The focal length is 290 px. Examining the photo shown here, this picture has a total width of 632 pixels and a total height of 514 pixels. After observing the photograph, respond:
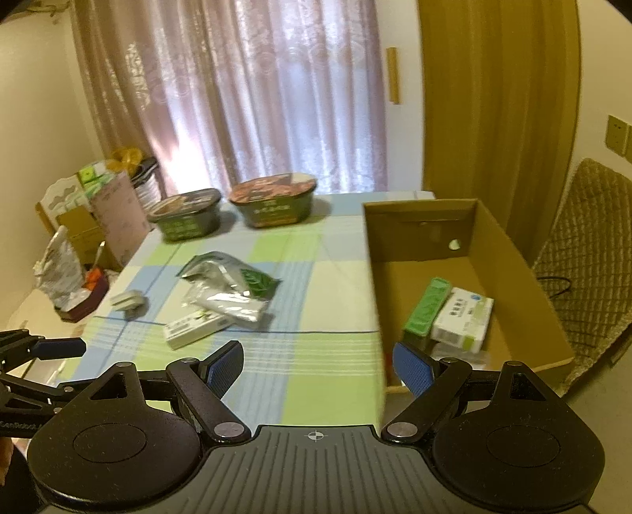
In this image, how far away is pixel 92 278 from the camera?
1.016 m

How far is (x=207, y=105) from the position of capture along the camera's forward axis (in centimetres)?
132.3

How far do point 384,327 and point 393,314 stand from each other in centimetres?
3.0

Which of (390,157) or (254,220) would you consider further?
(390,157)

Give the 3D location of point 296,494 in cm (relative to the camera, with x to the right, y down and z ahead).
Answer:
(-0.3, 3.6, 3.9)

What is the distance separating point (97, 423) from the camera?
46 millimetres

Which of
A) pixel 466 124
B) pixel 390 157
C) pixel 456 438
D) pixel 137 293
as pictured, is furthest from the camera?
pixel 390 157

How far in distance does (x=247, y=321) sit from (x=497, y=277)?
41.5 centimetres

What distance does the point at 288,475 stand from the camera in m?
0.044

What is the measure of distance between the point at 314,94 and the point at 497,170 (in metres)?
1.035

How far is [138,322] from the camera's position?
50.8 cm

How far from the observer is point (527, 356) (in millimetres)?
306

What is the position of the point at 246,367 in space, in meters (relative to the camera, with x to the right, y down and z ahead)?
(-0.102, 0.139, 0.417)

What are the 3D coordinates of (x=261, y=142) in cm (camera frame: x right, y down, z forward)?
(-29.6, -72.3, 151.0)

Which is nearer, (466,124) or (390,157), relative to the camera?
(466,124)

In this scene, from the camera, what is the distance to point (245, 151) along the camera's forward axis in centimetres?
153.3

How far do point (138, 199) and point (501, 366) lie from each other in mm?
1706

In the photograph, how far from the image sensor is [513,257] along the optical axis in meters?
0.344

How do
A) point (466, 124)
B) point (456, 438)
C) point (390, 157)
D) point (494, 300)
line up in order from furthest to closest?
point (390, 157) > point (466, 124) > point (494, 300) > point (456, 438)

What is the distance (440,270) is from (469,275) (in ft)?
0.190

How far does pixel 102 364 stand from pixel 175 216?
0.381 m

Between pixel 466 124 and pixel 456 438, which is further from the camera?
pixel 466 124

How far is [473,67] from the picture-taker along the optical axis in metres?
0.504
